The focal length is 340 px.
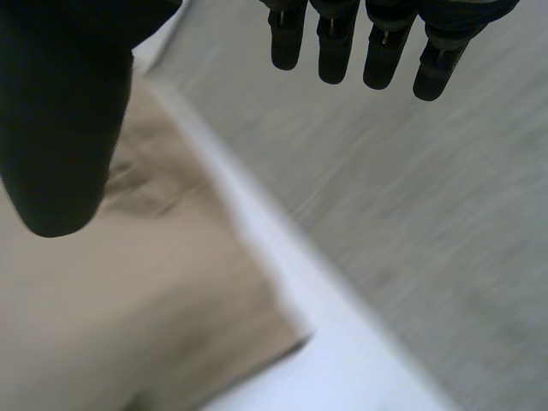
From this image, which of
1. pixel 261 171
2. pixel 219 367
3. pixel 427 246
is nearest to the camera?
pixel 219 367

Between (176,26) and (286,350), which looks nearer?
(286,350)

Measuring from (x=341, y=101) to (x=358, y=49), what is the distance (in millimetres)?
100

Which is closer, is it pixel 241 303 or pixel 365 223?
pixel 241 303

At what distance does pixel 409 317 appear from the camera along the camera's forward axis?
59.7 centimetres

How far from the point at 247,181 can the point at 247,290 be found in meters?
0.33

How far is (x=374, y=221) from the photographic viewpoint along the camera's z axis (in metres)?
0.63

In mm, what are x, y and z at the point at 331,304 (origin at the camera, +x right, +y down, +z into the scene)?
(98, 165, 546)

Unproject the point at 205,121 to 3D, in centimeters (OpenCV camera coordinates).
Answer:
(-16.2, -20.1, 82.9)

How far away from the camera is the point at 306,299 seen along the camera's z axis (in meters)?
0.51

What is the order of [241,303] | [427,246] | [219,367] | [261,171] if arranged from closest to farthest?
[219,367] < [241,303] < [427,246] < [261,171]

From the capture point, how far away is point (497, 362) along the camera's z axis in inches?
20.89

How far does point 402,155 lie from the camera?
23.57 inches

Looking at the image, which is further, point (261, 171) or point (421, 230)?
point (261, 171)

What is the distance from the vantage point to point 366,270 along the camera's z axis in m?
0.64

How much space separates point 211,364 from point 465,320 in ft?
1.47

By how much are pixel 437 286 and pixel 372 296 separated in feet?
0.38

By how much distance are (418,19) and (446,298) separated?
0.48 m

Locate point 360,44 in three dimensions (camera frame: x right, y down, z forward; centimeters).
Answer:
(16.8, -29.9, 63.2)

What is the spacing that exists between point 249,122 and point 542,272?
60.0 centimetres

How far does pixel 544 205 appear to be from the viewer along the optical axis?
49.7 cm

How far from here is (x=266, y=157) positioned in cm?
74.4

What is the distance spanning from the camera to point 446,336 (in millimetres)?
567
